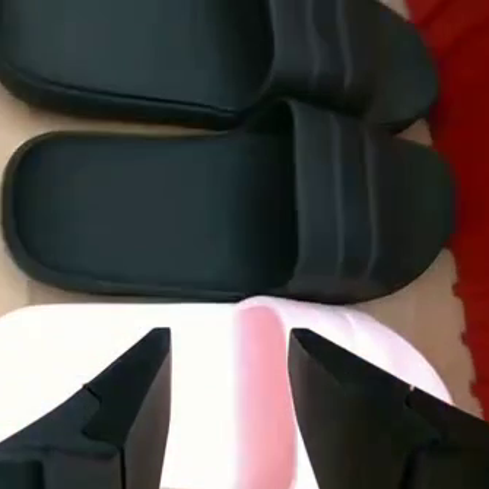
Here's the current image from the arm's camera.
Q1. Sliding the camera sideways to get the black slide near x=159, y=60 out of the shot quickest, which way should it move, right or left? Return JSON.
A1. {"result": "right"}

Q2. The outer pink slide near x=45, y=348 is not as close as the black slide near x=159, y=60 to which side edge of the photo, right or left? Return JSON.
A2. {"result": "right"}

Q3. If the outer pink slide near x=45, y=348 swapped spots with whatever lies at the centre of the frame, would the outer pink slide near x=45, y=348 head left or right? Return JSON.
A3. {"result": "right"}

